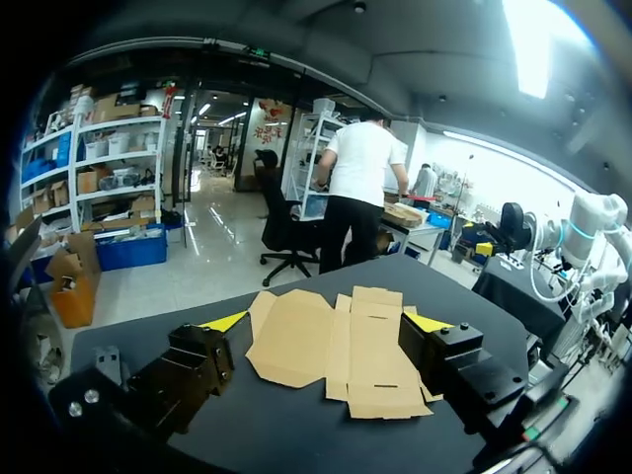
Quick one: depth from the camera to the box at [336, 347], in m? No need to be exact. approximately 0.37 meters
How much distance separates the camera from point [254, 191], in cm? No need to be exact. approximately 455 centimeters
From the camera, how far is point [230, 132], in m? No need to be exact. approximately 4.19 meters
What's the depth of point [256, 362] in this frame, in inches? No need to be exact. approximately 12 inches
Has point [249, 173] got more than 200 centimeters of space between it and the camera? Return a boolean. true
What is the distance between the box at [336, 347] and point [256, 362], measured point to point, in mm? approximately 157 millimeters
